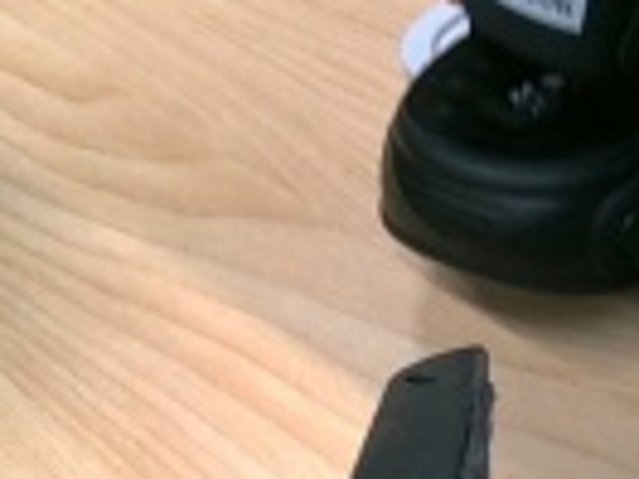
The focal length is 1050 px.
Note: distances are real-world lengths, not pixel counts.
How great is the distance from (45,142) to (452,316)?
0.15 meters

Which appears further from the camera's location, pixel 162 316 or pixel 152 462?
pixel 162 316

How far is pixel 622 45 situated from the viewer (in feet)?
0.65

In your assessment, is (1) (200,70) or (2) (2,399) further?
(1) (200,70)

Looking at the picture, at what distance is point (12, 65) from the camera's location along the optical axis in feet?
1.26

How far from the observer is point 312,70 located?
33.5cm

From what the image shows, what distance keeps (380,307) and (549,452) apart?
6.1 cm

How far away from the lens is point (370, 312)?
0.846 ft

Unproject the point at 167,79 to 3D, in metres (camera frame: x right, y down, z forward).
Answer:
(-0.045, -0.049, 0.353)

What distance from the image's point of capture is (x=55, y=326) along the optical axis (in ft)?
0.94

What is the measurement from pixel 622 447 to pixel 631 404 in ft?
0.04

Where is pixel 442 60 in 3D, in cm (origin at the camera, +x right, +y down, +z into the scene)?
(2.8, -4.0, 24.2)

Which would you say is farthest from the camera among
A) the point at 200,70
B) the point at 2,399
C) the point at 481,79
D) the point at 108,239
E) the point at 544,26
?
the point at 200,70

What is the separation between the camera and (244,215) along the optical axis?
0.30 meters

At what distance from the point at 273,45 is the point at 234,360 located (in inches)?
4.96

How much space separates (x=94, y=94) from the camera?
358 mm

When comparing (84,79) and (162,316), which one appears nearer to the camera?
(162,316)

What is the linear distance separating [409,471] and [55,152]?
27.9 cm

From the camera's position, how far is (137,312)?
0.926ft

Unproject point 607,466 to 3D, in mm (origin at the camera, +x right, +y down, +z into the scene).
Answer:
(59, 47, 208)

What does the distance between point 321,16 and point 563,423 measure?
0.18 m

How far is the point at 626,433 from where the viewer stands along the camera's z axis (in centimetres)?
21.2

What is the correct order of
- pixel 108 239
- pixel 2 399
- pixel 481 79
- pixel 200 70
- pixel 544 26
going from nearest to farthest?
pixel 544 26 < pixel 481 79 < pixel 2 399 < pixel 108 239 < pixel 200 70
